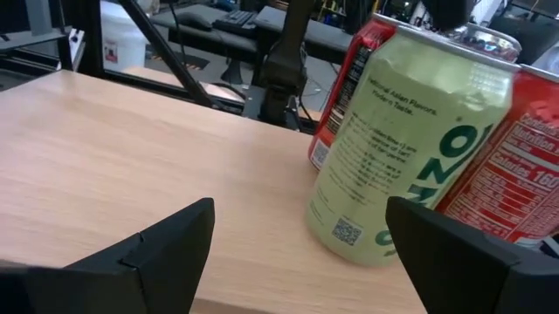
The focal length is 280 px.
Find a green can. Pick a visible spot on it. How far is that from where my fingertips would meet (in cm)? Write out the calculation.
Where the fingertips would meet: pixel (305, 206), depth ≈ 10.9 cm
Green can: pixel (410, 148), depth ≈ 13.1 cm
Ahead = object depth - fingertip depth = 13.1 - 10.9 = 2.2 cm
Right of the fingertips ≈ 5.2 cm
Down from the fingertips ≈ -2.3 cm
Straight-line distance = √(ahead² + right² + down²) = √(2.2² + 5.2² + (-2.3)²) = 6.1 cm
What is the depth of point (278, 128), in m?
0.299
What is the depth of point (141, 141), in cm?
21.4
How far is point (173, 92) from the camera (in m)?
0.572
